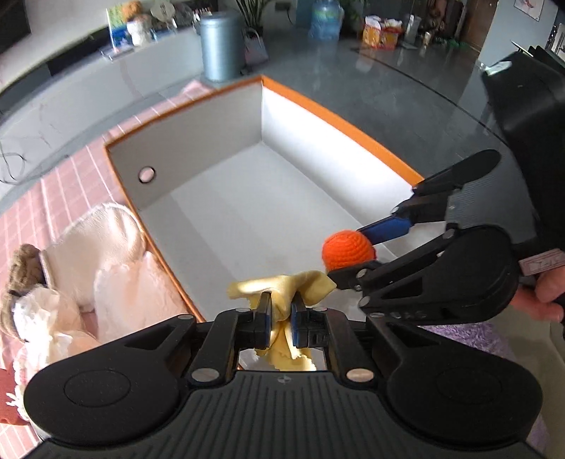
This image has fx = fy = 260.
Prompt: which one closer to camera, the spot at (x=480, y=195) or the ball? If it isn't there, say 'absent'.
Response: spot at (x=480, y=195)

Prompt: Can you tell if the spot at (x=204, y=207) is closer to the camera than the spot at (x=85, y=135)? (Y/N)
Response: Y

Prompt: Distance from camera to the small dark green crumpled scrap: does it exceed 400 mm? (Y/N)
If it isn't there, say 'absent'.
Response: absent

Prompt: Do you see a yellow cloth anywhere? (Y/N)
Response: Y

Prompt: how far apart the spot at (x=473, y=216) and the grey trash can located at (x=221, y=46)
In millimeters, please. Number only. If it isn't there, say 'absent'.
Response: 1477

